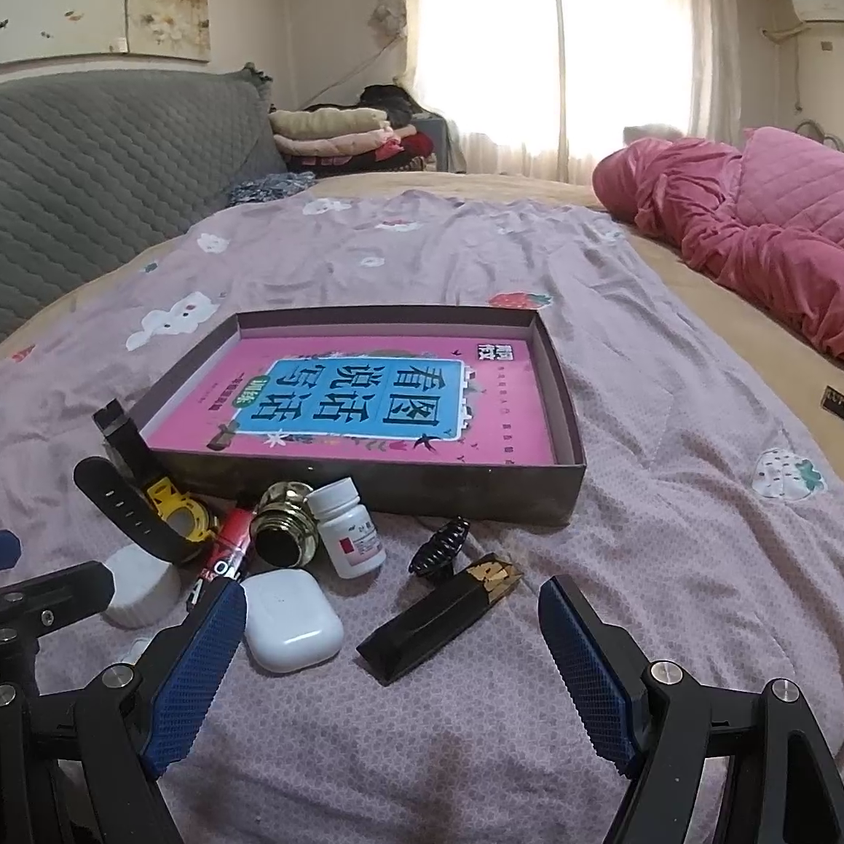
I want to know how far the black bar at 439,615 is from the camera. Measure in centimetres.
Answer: 18.8cm
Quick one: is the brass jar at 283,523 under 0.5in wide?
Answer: No
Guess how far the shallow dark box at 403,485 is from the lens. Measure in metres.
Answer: 0.233m
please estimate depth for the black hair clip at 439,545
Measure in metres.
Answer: 0.214m
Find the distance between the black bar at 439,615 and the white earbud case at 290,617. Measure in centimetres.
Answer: 6.6cm
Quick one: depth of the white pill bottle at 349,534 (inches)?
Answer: 8.4in
